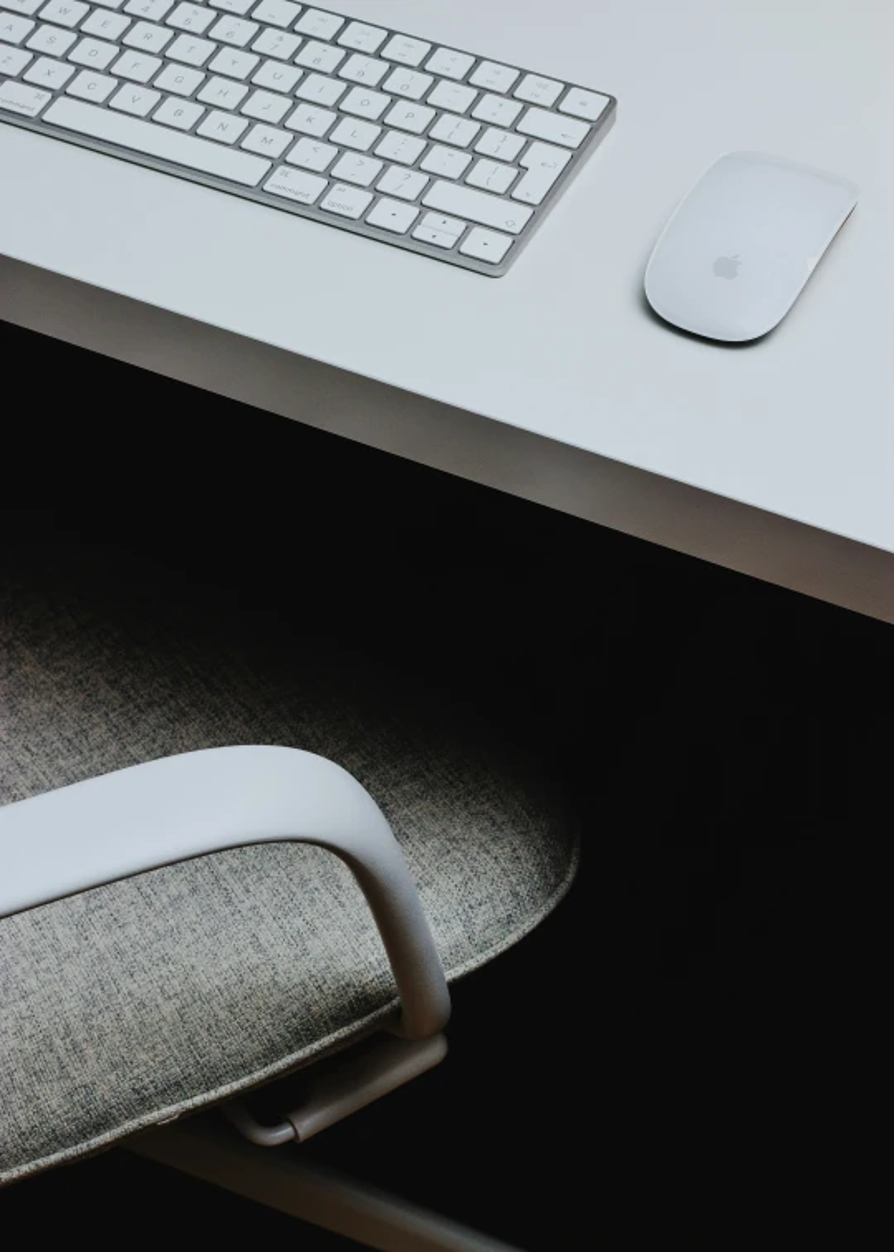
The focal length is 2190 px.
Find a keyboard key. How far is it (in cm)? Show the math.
Position in the image: (477, 207)
Opposite edges: (426, 192), (528, 221)
Span in pixels = √((528 - 426)² + (221 - 192)²) = 106 px
Physical span ≈ 4.1 cm
Depth = focal length · physical span / span in pixels = 2190 · 4.1 / 106 = 84.7 cm
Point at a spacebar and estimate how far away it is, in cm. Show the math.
Position in the image: (158, 141)
Opposite edges: (48, 108), (264, 174)
Span in pixels = √((264 - 48)² + (174 - 108)²) = 226 px
Physical span ≈ 9.0 cm
Depth = focal length · physical span / span in pixels = 2190 · 9.0 / 226 = 87.2 cm
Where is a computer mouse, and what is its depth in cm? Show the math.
Position in the image: (745, 245)
Opposite edges: (666, 320), (823, 171)
Span in pixels = √((823 - 666)² + (320 - 171)²) = 216 px
Physical span ≈ 8.3 cm
Depth = focal length · physical span / span in pixels = 2190 · 8.3 / 216 = 84.2 cm
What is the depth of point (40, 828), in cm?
69.5
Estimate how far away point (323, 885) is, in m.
0.88
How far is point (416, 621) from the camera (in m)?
1.00
